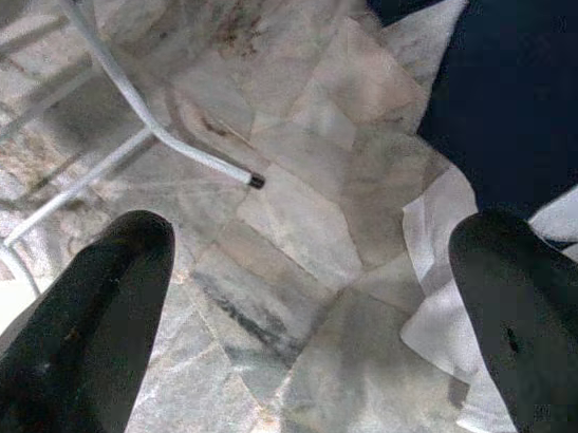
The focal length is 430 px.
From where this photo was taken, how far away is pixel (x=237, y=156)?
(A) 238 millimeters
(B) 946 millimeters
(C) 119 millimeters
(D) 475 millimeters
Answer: (B)
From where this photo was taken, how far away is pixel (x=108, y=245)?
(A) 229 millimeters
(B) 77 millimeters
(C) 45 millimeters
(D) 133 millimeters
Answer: (B)
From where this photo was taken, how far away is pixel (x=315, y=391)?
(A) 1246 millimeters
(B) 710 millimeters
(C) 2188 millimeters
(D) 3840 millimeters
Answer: (B)
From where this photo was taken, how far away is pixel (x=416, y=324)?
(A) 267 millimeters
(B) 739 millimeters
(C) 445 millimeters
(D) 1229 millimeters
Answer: (B)
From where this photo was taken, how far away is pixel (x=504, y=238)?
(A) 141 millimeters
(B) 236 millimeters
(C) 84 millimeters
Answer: (C)
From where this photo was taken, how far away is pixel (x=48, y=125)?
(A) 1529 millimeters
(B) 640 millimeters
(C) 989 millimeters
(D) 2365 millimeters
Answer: (C)
